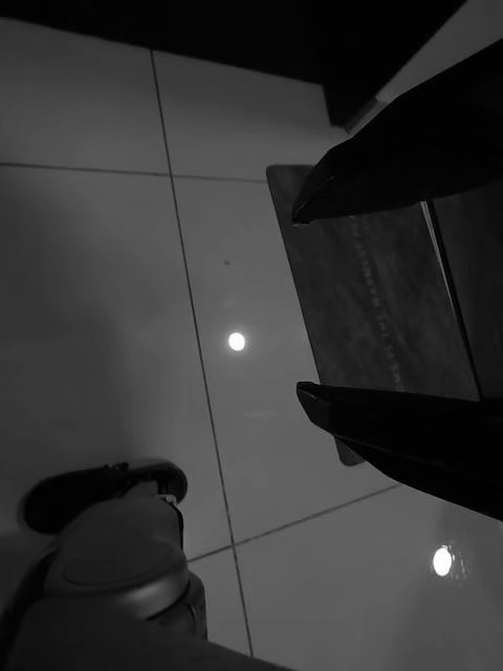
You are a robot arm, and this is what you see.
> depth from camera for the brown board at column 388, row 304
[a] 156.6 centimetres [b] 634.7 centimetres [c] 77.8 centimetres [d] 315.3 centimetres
c
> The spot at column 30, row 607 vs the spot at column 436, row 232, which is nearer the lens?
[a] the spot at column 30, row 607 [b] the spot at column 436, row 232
a
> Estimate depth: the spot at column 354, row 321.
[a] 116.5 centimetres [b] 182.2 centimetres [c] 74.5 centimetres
c
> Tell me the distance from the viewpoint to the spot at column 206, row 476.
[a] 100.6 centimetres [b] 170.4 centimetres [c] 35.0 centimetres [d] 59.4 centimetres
d
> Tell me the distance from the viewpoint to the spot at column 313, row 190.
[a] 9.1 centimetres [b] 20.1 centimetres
a
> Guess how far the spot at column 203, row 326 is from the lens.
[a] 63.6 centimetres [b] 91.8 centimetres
a
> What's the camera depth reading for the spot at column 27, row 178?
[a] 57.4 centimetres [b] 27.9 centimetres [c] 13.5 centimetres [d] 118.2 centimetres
a
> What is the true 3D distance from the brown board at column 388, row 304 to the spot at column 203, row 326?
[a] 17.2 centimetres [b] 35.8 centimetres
b
